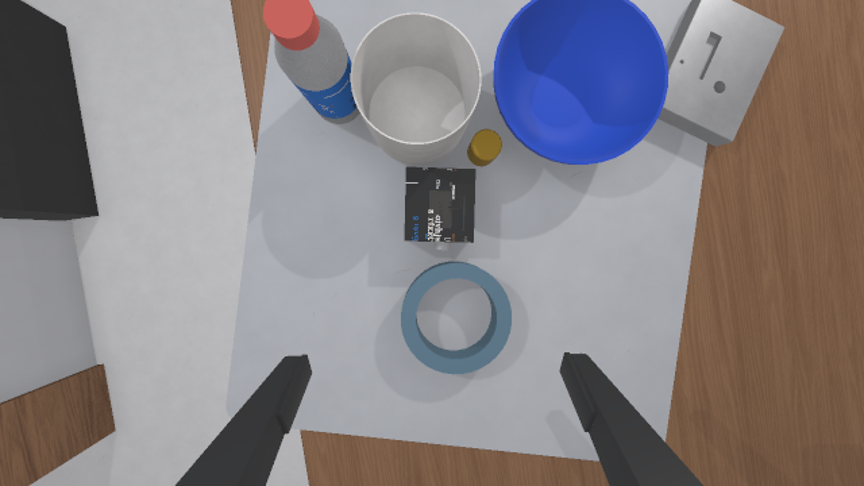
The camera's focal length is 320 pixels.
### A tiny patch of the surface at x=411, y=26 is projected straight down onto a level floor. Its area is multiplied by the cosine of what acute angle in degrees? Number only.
90

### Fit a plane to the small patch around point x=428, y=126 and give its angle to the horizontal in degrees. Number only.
0

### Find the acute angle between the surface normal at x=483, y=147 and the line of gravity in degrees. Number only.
1

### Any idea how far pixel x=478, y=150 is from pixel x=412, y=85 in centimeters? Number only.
9.4

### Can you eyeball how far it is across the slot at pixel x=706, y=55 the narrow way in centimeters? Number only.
1.2

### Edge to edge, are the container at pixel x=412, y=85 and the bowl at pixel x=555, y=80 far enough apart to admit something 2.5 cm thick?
no

